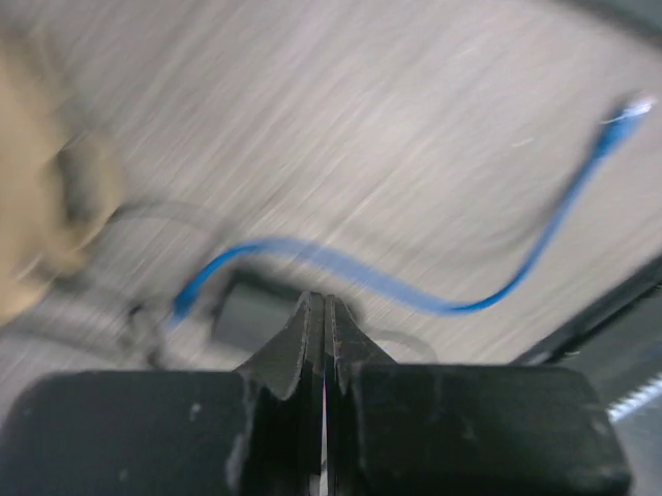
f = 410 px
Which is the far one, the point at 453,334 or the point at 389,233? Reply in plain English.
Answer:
It's the point at 453,334.
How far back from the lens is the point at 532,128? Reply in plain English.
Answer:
It's about 28.5 cm away.
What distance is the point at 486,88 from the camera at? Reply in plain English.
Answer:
Estimated at 26.8 cm.
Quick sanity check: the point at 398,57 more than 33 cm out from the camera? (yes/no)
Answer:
no
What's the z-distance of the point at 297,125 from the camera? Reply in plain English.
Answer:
Somewhere near 26.7 cm.
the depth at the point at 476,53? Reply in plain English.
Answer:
25.8 cm or so.
